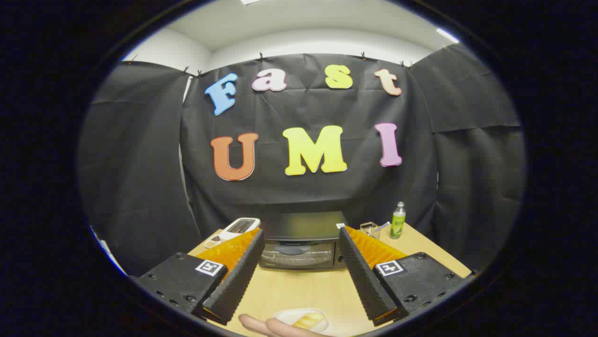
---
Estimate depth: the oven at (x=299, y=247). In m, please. Roughly 0.393 m.
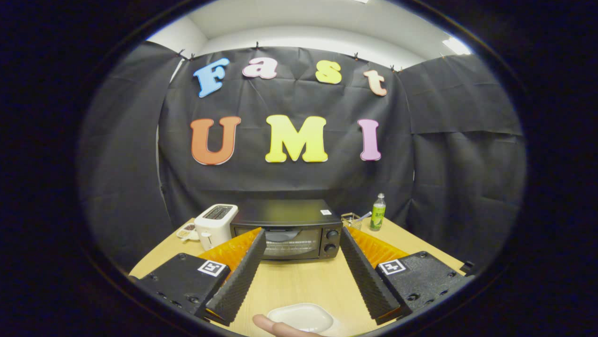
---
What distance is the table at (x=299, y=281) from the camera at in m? Estimated at 0.331 m.
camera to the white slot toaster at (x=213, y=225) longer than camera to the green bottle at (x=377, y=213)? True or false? False.
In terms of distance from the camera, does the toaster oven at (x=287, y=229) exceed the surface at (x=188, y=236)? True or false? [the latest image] False.
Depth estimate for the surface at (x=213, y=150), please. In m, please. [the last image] It's 0.758 m away.
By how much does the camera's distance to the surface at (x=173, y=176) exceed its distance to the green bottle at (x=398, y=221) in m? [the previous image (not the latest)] 0.202 m more distance.
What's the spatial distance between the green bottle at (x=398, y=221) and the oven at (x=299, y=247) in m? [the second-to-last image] My estimate is 0.457 m.
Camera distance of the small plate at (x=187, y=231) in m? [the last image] I'd estimate 0.504 m.
